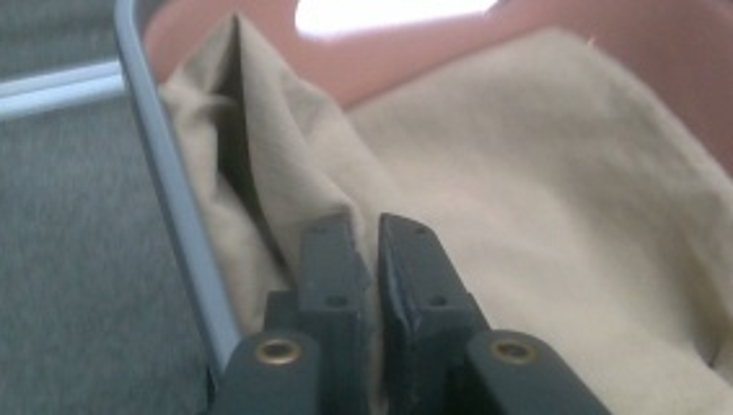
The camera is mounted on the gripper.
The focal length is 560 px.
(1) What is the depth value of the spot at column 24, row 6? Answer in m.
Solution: 1.147
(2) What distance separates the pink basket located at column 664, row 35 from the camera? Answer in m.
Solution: 0.213
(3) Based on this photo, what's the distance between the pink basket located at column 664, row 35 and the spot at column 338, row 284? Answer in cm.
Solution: 18.5
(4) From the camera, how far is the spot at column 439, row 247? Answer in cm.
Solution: 9.7
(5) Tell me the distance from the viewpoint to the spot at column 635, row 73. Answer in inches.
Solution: 8.8
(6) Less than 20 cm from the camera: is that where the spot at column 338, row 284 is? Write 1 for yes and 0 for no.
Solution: 1
